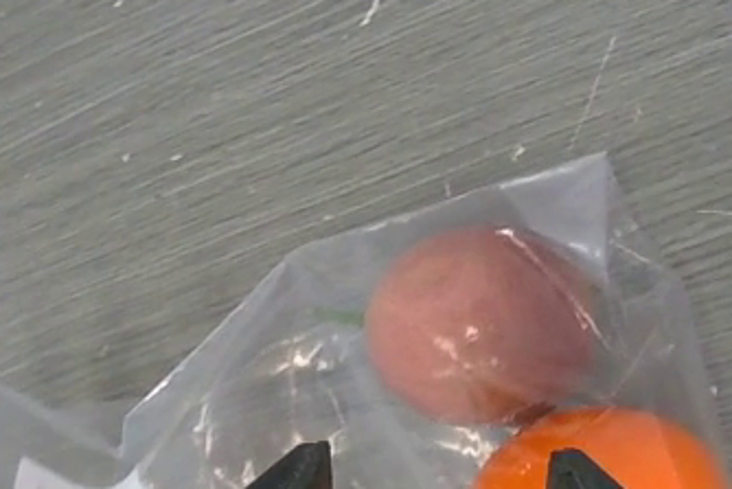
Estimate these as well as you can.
Measured against the brown fruit at <483, 336>, the orange fruit at <658, 461> falls to the right in the image.
Toward the orange fruit at <658, 461>, the brown fruit at <483, 336> must move in the image in this vertical direction: down.
